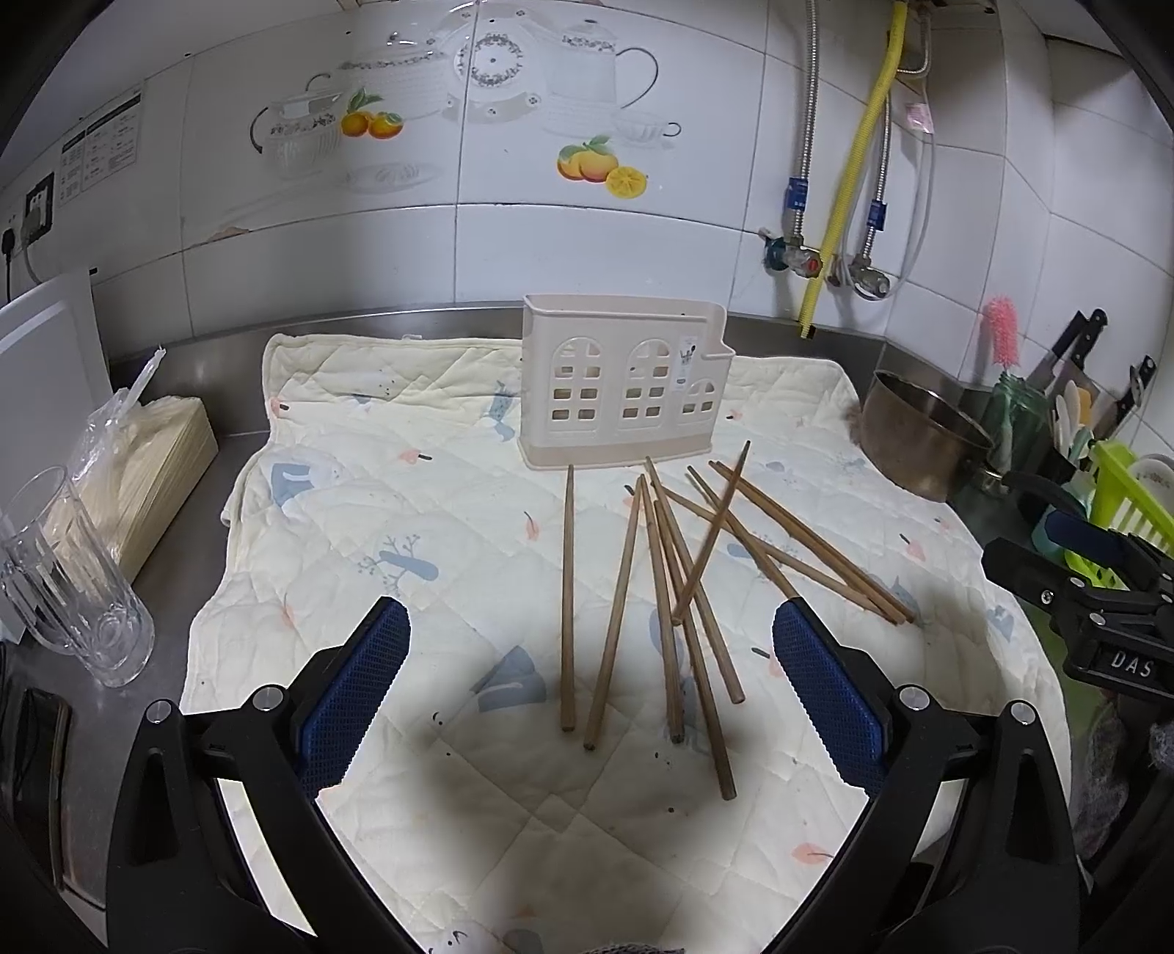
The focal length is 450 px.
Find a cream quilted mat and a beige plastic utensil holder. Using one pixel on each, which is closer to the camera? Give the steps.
Cream quilted mat: pixel (382, 529), depth ~ 31.0 cm
Beige plastic utensil holder: pixel (624, 382), depth ~ 37.0 cm
Depths: 31.0 < 37.0
Closer: cream quilted mat
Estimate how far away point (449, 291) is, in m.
0.434
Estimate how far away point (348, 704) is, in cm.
7.0
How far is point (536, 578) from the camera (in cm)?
29.4
